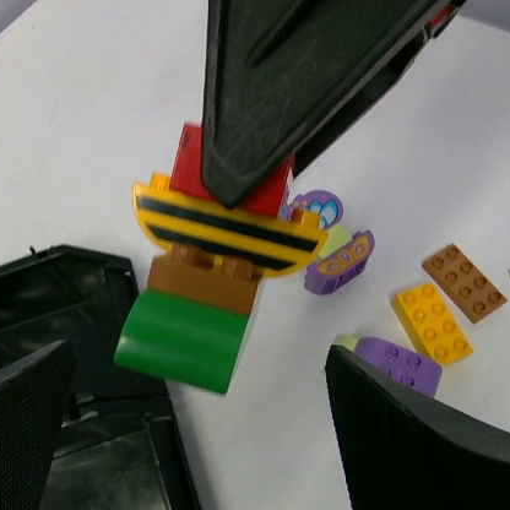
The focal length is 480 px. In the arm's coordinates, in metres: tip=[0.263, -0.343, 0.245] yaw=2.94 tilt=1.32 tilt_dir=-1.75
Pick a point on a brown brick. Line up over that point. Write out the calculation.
Brown brick: at (451, 269)
Spot straight below the gripper: (197, 354)
Gap right in the image ≈ 0.179 m
Gap up in the image ≈ 0.145 m
Image right, in the arm's axes = (cos(yaw), sin(yaw)) = (cos(2.94), sin(2.94)) = (-0.980, 0.200)
Image up, in the arm's axes = (-sin(yaw), cos(yaw)) = (-0.200, -0.980)
Move = gap right × image right + gap up × image up = 0.179 × (-0.980, 0.200) + 0.145 × (-0.200, -0.980) = (-0.204, -0.106) m
Goal = tip + move = (0.263, -0.343) + (-0.204, -0.106) = (0.059, -0.449) m
Distance to move = √((-0.204)² + (-0.106)²) = 0.230 m
Already lined up (within 0.02 m)? 0.230 ≥ 0.02, so no
